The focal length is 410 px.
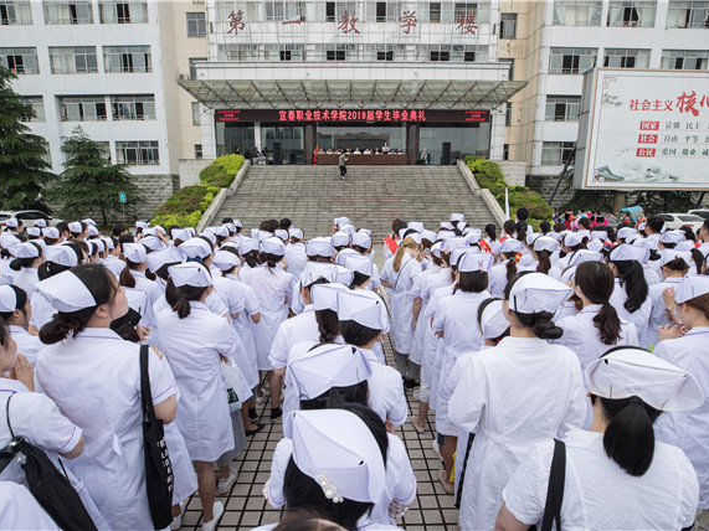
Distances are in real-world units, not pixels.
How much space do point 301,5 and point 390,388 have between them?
27836 millimetres

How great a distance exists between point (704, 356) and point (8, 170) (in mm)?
26467

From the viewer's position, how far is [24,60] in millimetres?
24757

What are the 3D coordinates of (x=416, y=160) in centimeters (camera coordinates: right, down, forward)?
(404, -681, 2678)

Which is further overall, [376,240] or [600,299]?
[376,240]

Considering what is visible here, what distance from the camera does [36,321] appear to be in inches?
144

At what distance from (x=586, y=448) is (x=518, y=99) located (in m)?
30.3

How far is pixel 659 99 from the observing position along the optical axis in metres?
17.3

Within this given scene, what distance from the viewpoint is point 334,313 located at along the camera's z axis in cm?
267

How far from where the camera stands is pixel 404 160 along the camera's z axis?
2459 cm

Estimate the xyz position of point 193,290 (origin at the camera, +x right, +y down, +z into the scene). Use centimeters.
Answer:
(-116, 18, 301)

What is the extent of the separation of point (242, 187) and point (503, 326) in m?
19.0

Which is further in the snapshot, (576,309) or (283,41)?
(283,41)

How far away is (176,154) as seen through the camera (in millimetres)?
27091

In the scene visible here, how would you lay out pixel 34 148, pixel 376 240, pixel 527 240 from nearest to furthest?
1. pixel 527 240
2. pixel 376 240
3. pixel 34 148

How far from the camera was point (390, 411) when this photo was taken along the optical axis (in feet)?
7.31

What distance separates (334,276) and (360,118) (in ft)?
77.9

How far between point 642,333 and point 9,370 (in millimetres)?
5000

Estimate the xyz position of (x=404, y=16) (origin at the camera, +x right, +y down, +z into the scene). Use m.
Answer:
(2.97, -14.84, 24.61)

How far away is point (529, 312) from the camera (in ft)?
6.86

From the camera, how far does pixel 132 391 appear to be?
213cm

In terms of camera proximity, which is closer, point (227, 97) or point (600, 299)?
point (600, 299)

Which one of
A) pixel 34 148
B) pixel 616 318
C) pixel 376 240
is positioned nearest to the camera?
pixel 616 318
